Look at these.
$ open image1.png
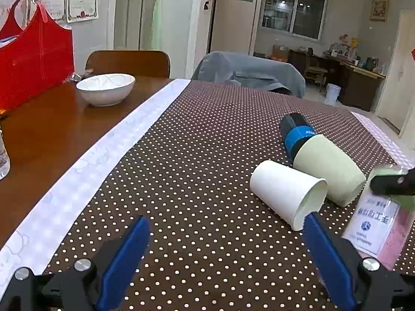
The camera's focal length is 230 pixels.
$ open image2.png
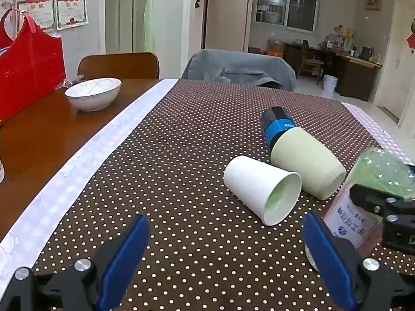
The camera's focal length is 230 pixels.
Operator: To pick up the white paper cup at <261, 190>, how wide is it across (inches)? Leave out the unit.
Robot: 2.4
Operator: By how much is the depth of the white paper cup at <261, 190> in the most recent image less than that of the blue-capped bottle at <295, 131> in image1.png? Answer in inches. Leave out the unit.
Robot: 5.9
